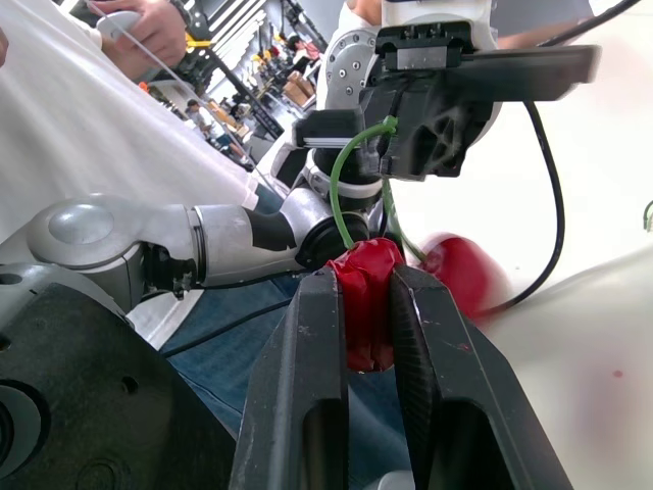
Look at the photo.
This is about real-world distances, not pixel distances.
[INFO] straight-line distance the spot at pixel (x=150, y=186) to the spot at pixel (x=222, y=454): 15.8 in.
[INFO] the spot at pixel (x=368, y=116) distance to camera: 5.4 in.
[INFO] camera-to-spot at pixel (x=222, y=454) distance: 10.4 in.
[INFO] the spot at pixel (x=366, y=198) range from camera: 13.6 in.
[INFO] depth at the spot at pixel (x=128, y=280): 10.9 in.
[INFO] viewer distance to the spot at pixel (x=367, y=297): 3.5 in.
